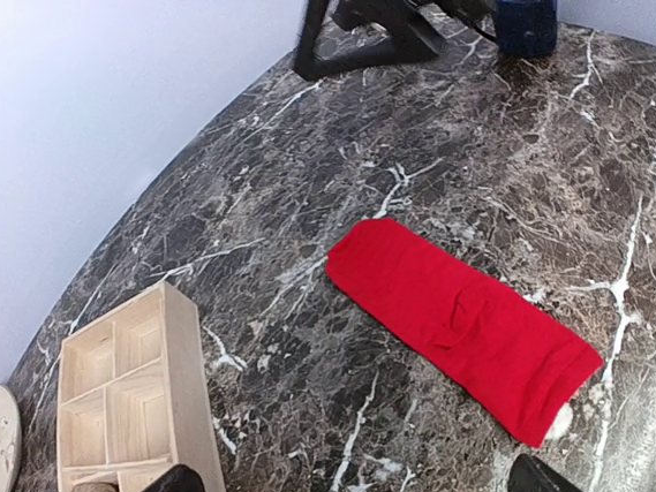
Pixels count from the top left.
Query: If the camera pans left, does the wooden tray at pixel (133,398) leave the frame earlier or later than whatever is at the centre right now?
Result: later
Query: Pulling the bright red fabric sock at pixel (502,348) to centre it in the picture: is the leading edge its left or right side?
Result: left
